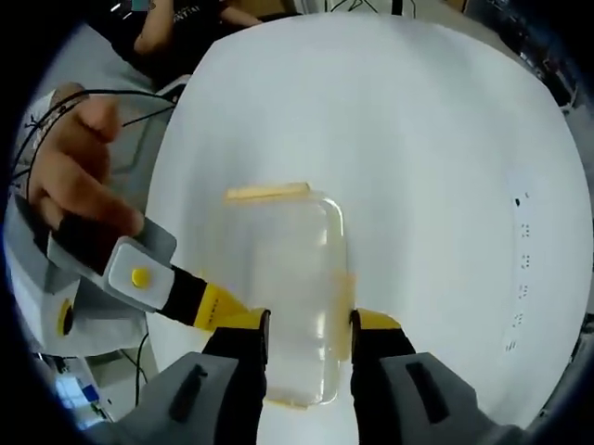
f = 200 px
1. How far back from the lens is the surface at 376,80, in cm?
It's roughly 20.7 cm from the lens.
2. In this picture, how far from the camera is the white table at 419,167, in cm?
That's 18.3 cm.
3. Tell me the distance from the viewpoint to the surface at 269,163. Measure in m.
0.219 m, roughly.
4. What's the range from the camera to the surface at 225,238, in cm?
Somewhere near 21.9 cm.
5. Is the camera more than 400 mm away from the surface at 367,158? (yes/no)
no
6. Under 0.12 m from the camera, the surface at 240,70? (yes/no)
no
